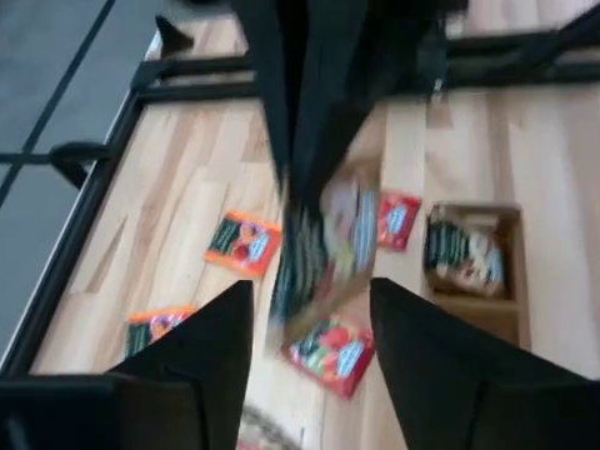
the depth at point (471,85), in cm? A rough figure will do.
48
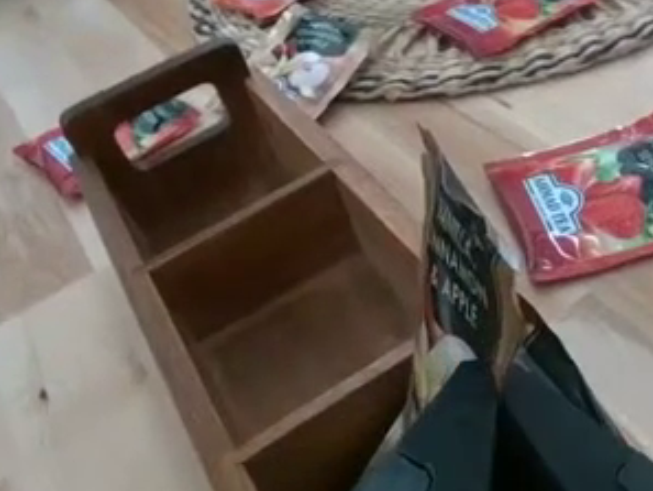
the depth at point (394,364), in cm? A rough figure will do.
17
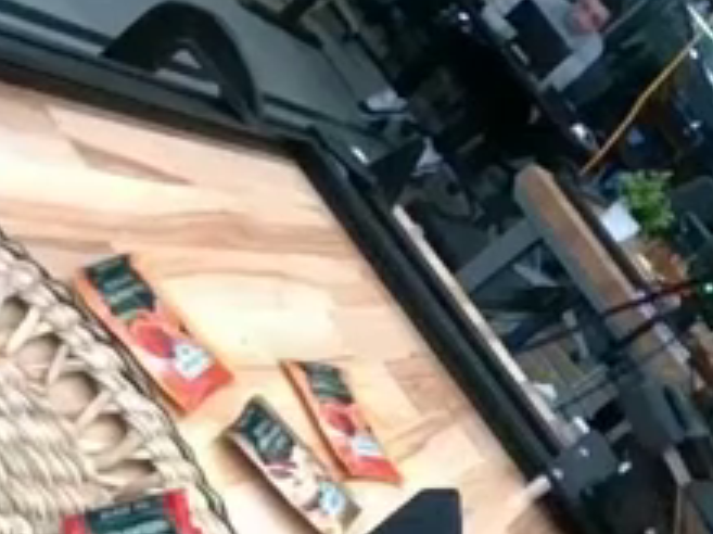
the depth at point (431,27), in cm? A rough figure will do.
379
